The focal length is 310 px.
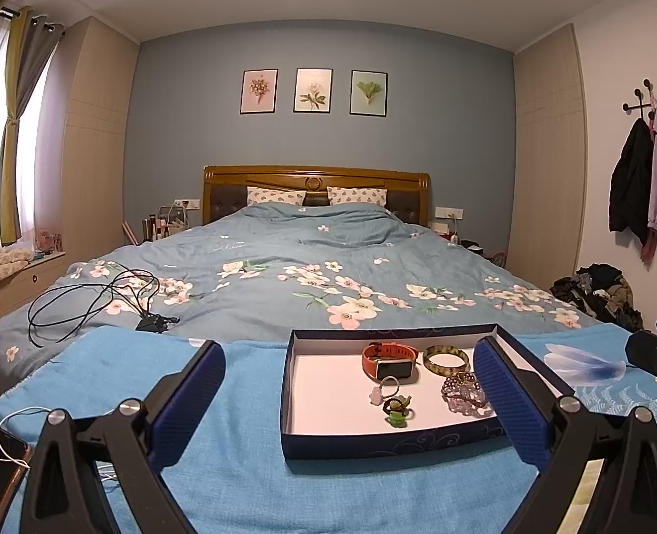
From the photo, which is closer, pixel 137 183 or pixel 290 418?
pixel 290 418

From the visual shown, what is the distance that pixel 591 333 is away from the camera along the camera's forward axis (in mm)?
401

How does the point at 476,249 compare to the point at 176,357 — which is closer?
the point at 176,357

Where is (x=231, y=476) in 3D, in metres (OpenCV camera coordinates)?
(-0.079, 0.165, 0.191)

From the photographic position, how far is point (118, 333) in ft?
1.23

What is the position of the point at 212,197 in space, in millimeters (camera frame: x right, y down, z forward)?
(-942, -547, 2306)

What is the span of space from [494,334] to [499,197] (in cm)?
246.5

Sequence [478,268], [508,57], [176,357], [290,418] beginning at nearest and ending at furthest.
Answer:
[290,418], [176,357], [478,268], [508,57]

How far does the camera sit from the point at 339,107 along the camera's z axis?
87.24 inches

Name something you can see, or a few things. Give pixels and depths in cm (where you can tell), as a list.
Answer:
- blue-grey wall (325,142): 229.0 cm
- wooden headboard (317,178): 227.9 cm
- bed (295,271)

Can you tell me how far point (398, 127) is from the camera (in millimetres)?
2249

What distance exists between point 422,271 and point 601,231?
4.440ft

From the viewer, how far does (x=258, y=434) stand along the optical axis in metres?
0.24

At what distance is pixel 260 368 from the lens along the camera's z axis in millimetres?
349

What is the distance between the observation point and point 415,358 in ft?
1.14

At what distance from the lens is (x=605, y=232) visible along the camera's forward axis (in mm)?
1292

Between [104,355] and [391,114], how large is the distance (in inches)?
97.29

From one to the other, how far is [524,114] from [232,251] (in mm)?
2594
